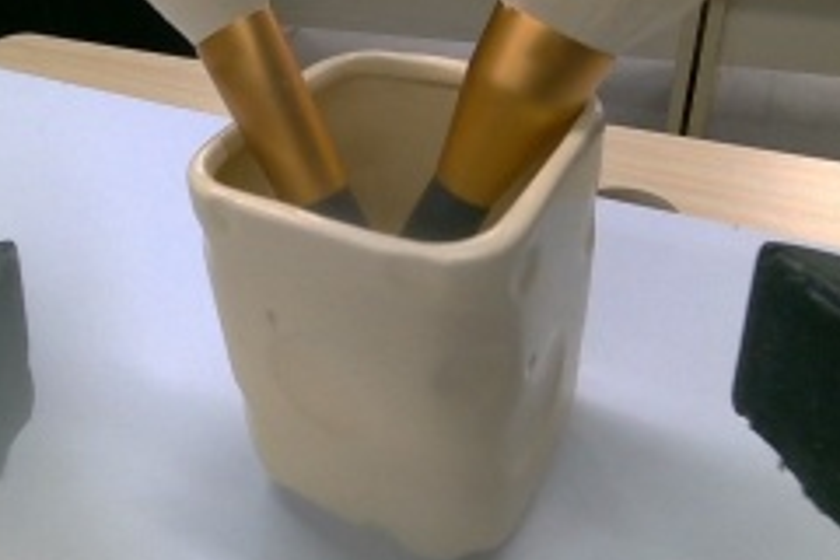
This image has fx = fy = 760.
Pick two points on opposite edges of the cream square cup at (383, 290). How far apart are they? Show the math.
Real span ≈ 12.8 cm
Endpoints: (362, 523), (405, 56)
Apparent span = sqrt((405 - 362)^2 + (523 - 56)^2) = 469 px
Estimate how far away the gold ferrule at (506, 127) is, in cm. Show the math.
Real span ≈ 4.3 cm
Endpoints: (470, 202), (554, 33)
Apparent span = sqrt((554 - 470)^2 + (202 - 33)^2) = 189 px
Depth = focal length * real span / apparent span = 760 * 4.3 / 189 = 17.3 cm
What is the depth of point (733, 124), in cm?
147.8
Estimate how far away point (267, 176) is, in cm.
19.1
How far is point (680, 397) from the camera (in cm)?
24.1
